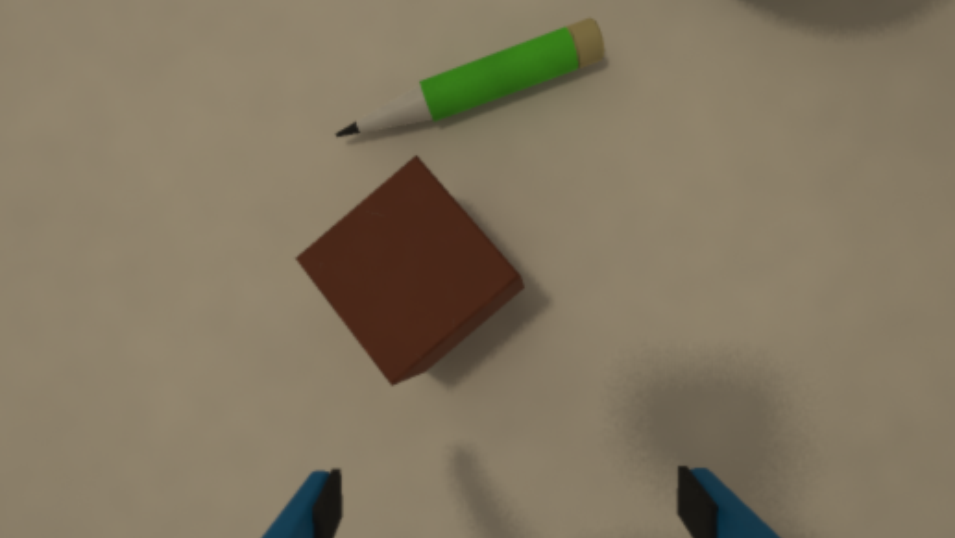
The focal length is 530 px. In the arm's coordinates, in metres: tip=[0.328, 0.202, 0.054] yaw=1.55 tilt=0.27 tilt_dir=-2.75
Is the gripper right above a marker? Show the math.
Marker: at (490, 78)
Spot straight below the gripper: (519, 423)
Error right in the picture ~ -0.007 m
Error up in the picture ~ 0.124 m
Picture right, in the arm's axes = (cos(yaw), sin(yaw)) = (cos(1.55), sin(1.55)) = (0.021, 1.000)
Picture up, in the arm's axes = (-sin(yaw), cos(yaw)) = (-1.000, 0.021)
Move = error right * picture right + error up * picture up = -0.007 * (0.021, 1.000) + 0.124 * (-1.000, 0.021) = (-0.124, -0.004) m
Target = tip + move = (0.328, 0.202) + (-0.124, -0.004) = (0.204, 0.198) m
Length of the move = sqrt((-0.124)**2 + (-0.004)**2) = 0.124 m
Lined up (within 0.02 m)? 0.124 >= 0.02, so no
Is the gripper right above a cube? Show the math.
Cube: at (411, 272)
Spot straight below the gripper: (519, 423)
Error right in the picture ~ -0.028 m
Error up in the picture ~ 0.049 m
Picture right, in the arm's axes = (cos(yaw), sin(yaw)) = (cos(1.55), sin(1.55)) = (0.021, 1.000)
Picture up, in the arm's axes = (-sin(yaw), cos(yaw)) = (-1.000, 0.021)
Move = error right * picture right + error up * picture up = -0.028 * (0.021, 1.000) + 0.049 * (-1.000, 0.021) = (-0.050, -0.027) m
Target = tip + move = (0.328, 0.202) + (-0.050, -0.027) = (0.278, 0.175) m
Length of the move = sqrt((-0.050)**2 + (-0.027)**2) = 0.057 m
Lined up (within 0.02 m)? 0.057 >= 0.02, so no
